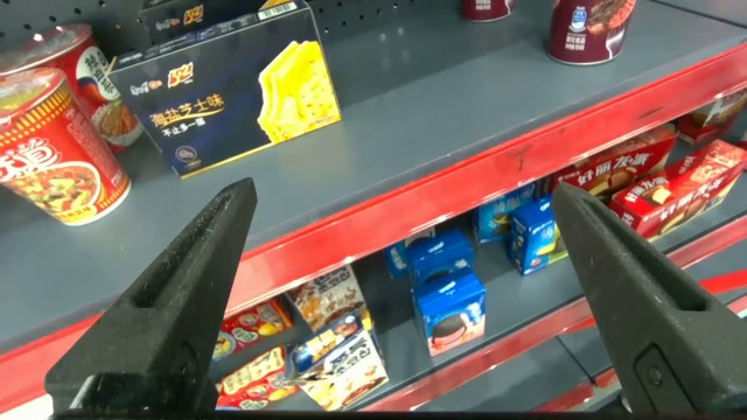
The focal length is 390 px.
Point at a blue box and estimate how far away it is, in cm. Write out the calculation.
Position in the image: (222, 99)
Endpoints: (142, 121), (324, 54)
Span in the image = √((324 − 142)² + (121 − 54)²) = 194 px
Real span ≈ 15.5 cm
Distance from the camera = focal length × real span ÷ span in the image = 390 × 15.5 ÷ 194 = 31.2 cm
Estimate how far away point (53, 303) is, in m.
0.276
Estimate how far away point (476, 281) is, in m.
0.535
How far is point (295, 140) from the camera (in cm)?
36.0
